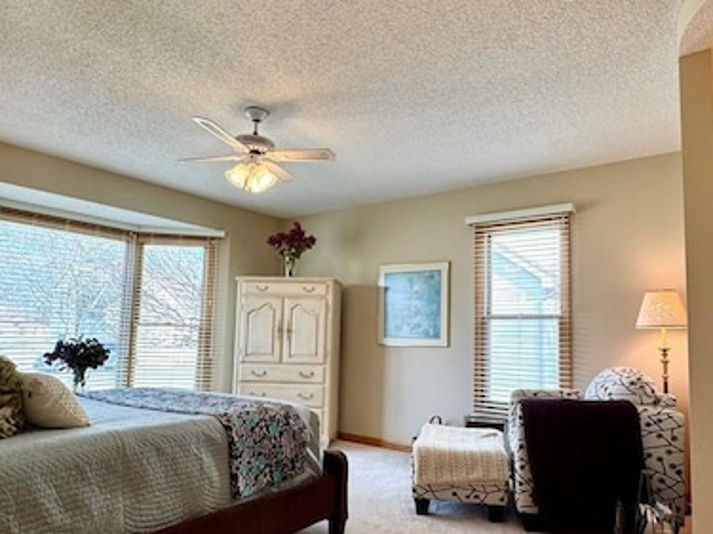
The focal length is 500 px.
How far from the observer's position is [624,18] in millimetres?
2120

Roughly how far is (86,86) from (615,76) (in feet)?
9.50

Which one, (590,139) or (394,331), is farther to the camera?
(394,331)

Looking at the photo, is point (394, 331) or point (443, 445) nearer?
point (443, 445)

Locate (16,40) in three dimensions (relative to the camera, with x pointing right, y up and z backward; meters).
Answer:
(-1.60, 1.06, -2.57)

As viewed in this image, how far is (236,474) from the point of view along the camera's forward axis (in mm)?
2320

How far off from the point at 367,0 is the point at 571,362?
3.05m

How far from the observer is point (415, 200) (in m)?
5.02

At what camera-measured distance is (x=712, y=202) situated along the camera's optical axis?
200 centimetres

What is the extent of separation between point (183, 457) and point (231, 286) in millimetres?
3419

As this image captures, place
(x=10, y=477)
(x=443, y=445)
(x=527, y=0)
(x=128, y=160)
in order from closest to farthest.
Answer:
(x=10, y=477) < (x=527, y=0) < (x=443, y=445) < (x=128, y=160)

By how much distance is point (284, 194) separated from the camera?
5080mm

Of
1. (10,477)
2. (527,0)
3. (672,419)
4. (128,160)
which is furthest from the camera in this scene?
(128,160)

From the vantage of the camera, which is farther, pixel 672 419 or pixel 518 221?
pixel 518 221

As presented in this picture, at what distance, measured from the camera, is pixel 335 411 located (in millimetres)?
5099

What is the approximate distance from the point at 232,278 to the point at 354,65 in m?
3.33

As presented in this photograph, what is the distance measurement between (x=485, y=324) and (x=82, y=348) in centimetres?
321

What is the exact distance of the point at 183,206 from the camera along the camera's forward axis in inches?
201

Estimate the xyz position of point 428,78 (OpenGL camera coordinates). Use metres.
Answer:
(0.40, 1.00, -2.71)

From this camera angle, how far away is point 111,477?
1894mm

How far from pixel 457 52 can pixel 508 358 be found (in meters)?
2.68

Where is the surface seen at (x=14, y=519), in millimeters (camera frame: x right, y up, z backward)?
(-1058, -793, -1606)

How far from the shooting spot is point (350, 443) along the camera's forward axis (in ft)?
16.7
